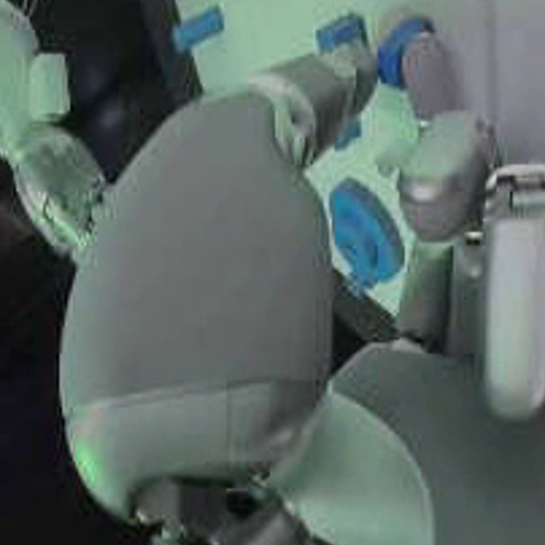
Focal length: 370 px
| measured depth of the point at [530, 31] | 8.0 centimetres |
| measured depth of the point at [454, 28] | 9.8 centimetres |
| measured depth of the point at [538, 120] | 9.4 centimetres |
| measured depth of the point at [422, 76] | 10.4 centimetres |
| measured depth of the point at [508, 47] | 8.9 centimetres |
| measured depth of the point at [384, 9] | 12.1 centimetres |
